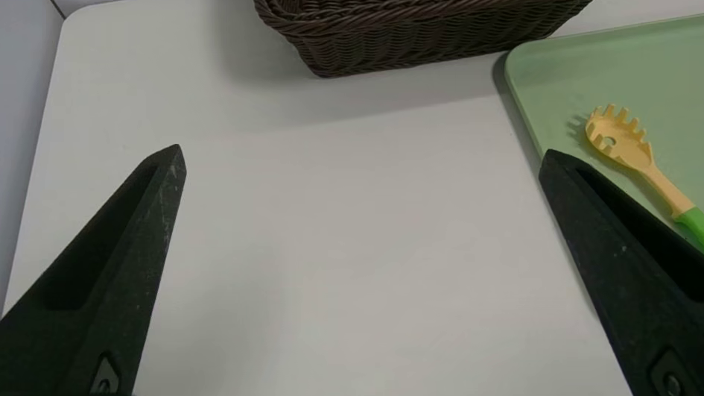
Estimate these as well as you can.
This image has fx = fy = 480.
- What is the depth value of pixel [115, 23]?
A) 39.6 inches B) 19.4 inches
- B)
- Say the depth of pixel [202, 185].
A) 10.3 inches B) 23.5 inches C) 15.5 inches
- C)
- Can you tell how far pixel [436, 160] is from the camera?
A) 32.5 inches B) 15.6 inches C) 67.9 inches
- B)
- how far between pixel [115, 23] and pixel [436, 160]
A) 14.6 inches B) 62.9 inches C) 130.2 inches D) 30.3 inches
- A)
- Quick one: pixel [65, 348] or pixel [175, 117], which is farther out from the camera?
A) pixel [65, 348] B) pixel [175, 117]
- B)
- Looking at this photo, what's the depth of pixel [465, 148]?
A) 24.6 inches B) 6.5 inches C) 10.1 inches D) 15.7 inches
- D)
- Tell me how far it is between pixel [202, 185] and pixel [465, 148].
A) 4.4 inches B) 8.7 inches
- B)
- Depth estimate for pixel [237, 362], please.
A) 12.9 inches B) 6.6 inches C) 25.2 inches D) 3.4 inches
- A)
